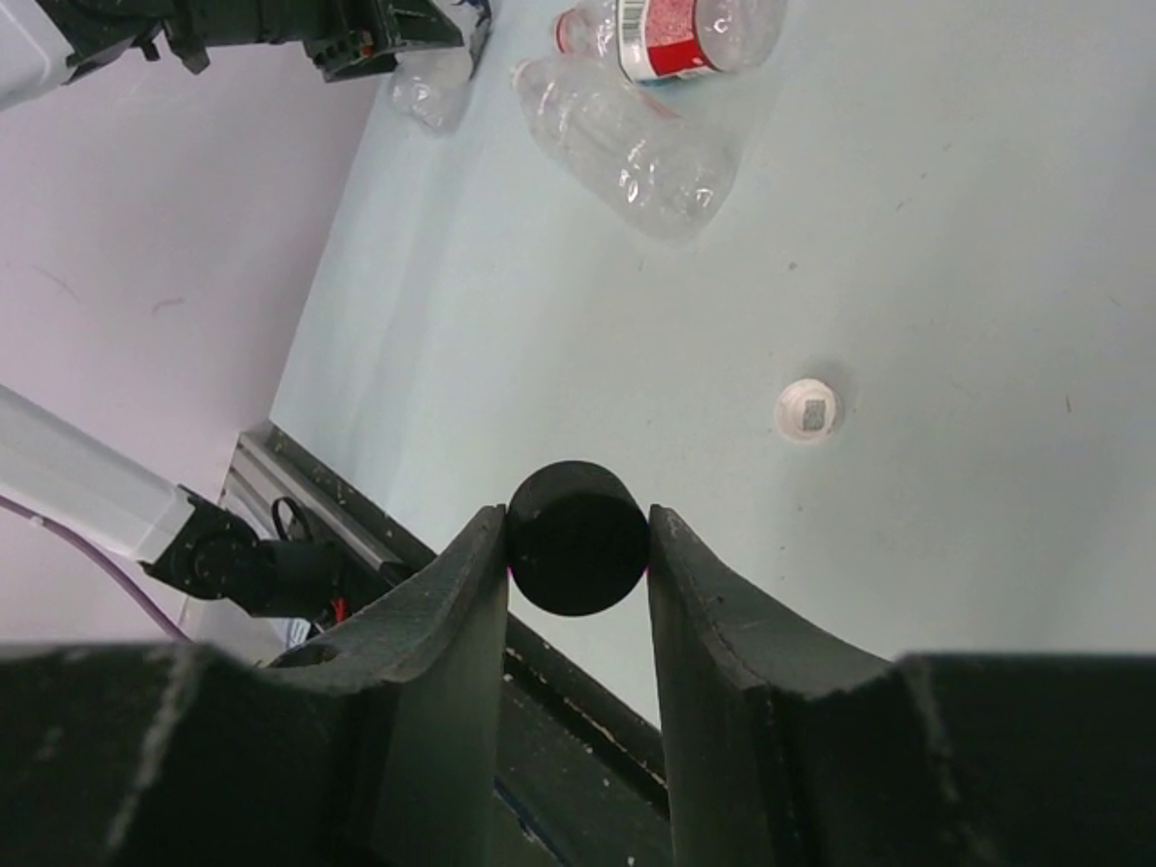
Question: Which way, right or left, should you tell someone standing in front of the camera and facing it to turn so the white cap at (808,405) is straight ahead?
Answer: left

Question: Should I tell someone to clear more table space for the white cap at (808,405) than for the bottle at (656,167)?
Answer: no

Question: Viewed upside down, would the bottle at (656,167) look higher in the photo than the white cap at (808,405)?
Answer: no

